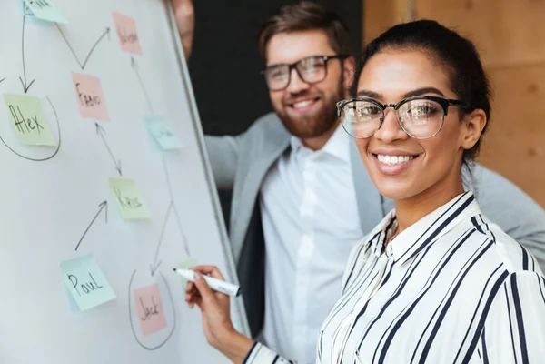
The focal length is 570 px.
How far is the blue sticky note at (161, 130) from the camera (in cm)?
117.8
